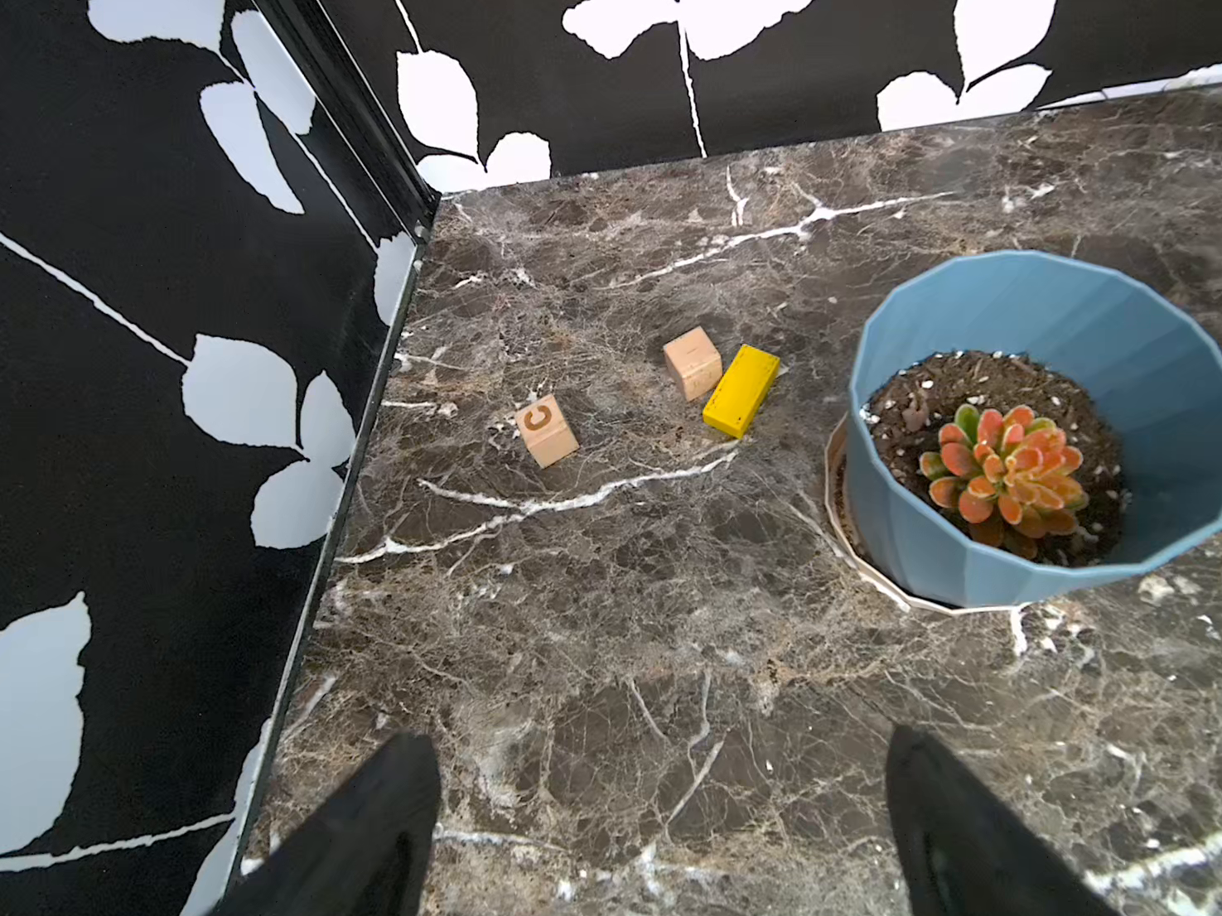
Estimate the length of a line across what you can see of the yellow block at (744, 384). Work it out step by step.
Real size ≈ 6.2 cm
Opposite edges: (719, 429), (763, 352)
Size in pixels = sqrt((763 - 719)^2 + (429 - 352)^2) = 89 px
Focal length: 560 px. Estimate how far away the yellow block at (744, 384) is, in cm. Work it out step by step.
Distance from the camera = focal length * real size / size in pixels = 560 * 6.2 / 89 = 39.0 cm
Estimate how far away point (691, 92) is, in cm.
48.7
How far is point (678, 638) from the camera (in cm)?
31.9
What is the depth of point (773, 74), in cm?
47.5
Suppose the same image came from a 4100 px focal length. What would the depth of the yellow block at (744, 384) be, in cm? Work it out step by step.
Distance from the camera = focal length * real size / size in pixels = 4100 * 6.2 / 89 = 285.6 cm
